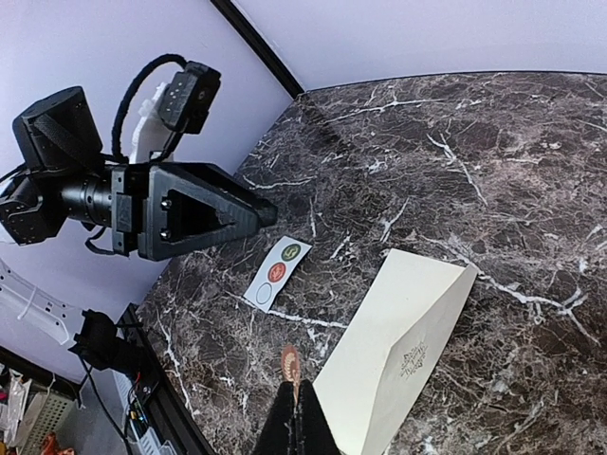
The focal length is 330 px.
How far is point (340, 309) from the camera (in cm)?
36.9
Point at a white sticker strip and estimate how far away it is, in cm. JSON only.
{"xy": [283, 258], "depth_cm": 47.8}
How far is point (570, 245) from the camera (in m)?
0.24
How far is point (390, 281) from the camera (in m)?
0.35
